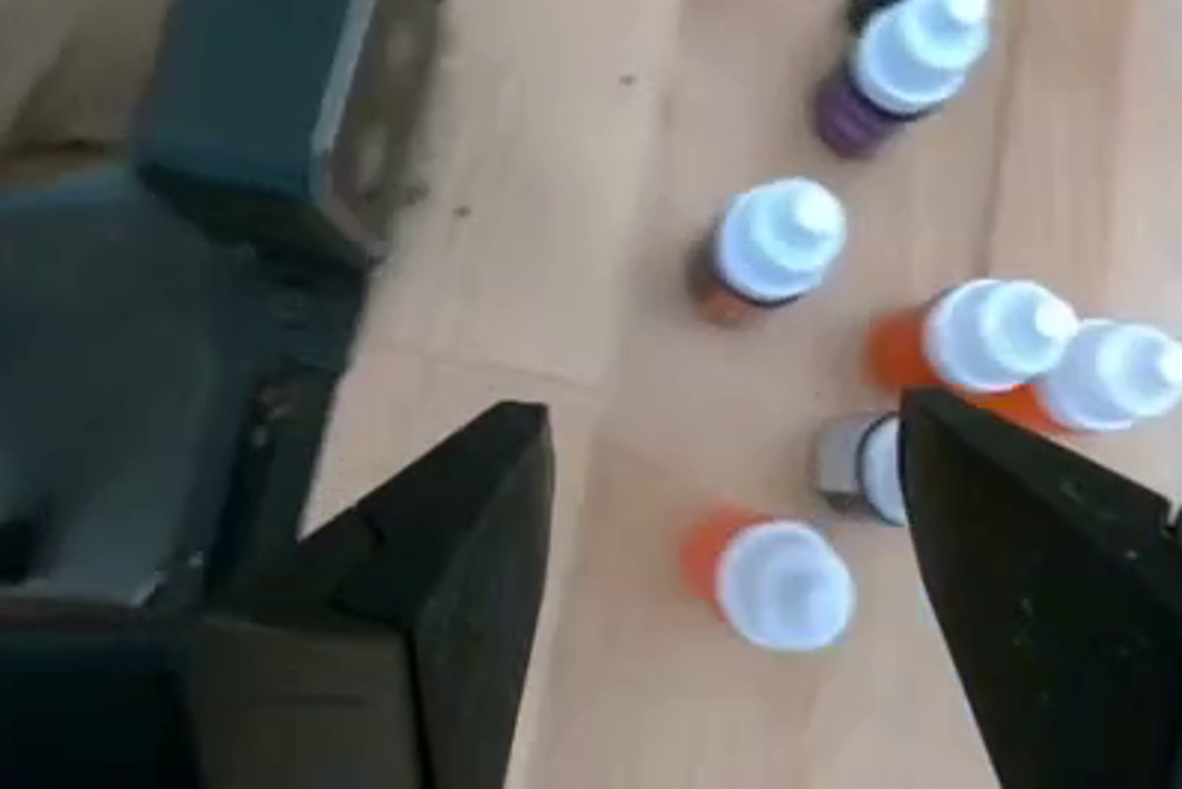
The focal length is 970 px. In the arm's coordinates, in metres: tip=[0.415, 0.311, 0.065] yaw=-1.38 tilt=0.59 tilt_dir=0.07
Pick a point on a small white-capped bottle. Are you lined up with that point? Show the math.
Small white-capped bottle: at (772, 248)
Spot straight below the gripper: (664, 444)
Offset right in the picture ~ 0.011 m
Offset up in the picture ~ 0.026 m
Picture right, in the arm's axes = (cos(yaw), sin(yaw)) = (cos(-1.38), sin(-1.38)) = (0.190, -0.982)
Picture up, in the arm's axes = (-sin(yaw), cos(yaw)) = (0.982, 0.190)
Move = offset right * picture right + offset up * picture up = 0.011 * (0.190, -0.982) + 0.026 * (0.982, 0.190) = (0.028, -0.006) m
Goal = tip + move = (0.415, 0.311) + (0.028, -0.006) = (0.443, 0.305) m
Distance to move = sqrt(0.028**2 + (-0.006)**2) = 0.029 m
Lined up (within 0.02 m)? 0.029 >= 0.02, so no
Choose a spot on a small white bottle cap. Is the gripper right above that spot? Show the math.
Small white bottle cap: at (787, 585)
Spot straight below the gripper: (664, 444)
Offset right in the picture ~ 0.012 m
Offset up in the picture ~ -0.021 m
Picture right, in the arm's axes = (cos(yaw), sin(yaw)) = (cos(-1.38), sin(-1.38)) = (0.190, -0.982)
Picture up, in the arm's axes = (-sin(yaw), cos(yaw)) = (0.982, 0.190)
Move = offset right * picture right + offset up * picture up = 0.012 * (0.190, -0.982) + (-0.021) * (0.982, 0.190) = (-0.018, -0.016) m
Goal = tip + move = (0.415, 0.311) + (-0.018, -0.016) = (0.397, 0.295) m
Distance to move = sqrt((-0.018)**2 + (-0.016)**2) = 0.024 m
Lined up (within 0.02 m)? 0.024 >= 0.02, so no
